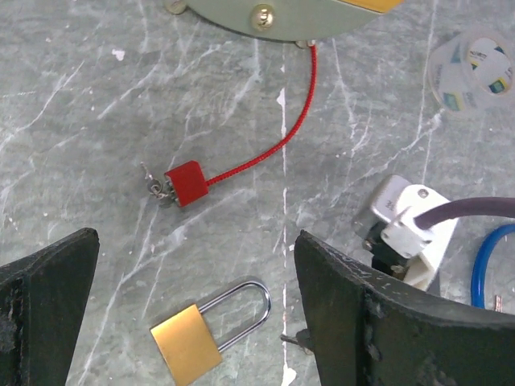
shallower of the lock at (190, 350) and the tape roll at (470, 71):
lock
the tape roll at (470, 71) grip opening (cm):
10
